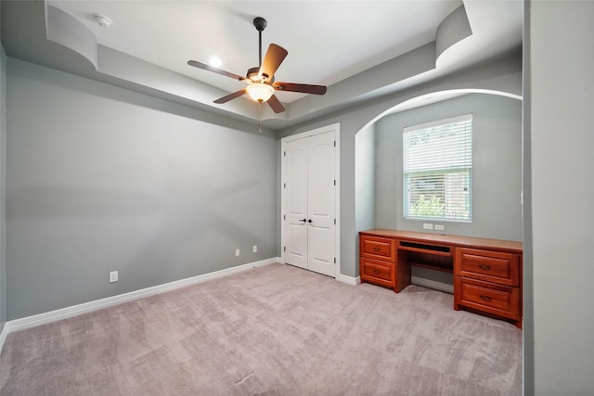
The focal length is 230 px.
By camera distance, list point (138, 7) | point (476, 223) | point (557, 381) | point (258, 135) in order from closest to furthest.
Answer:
1. point (557, 381)
2. point (138, 7)
3. point (476, 223)
4. point (258, 135)

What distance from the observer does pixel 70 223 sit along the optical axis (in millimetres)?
2551

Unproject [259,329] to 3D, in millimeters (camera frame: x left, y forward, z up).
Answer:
(377, 2271, -1320)

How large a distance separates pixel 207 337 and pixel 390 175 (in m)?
3.37

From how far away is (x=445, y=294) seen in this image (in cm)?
311

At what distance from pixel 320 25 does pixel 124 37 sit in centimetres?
207

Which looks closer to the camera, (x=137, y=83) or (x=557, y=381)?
(x=557, y=381)

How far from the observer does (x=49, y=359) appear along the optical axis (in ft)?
6.11

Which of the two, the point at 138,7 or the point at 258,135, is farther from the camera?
the point at 258,135

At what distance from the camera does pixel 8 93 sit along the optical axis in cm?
225

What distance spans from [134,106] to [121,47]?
0.66 m

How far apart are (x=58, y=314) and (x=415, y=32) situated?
4.83m

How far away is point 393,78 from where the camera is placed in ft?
9.16

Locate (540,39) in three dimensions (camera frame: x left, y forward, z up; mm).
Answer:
(-637, 593, 415)

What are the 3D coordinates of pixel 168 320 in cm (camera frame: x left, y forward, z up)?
(139, 246, -133)

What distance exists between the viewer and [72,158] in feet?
8.42

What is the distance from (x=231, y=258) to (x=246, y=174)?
1.53 metres

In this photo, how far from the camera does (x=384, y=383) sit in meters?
1.62

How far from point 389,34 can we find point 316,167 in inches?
83.1

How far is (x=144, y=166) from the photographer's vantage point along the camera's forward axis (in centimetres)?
306

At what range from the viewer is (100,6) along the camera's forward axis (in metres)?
2.02

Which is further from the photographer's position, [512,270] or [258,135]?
[258,135]

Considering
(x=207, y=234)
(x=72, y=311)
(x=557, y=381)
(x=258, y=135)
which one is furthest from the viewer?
(x=258, y=135)
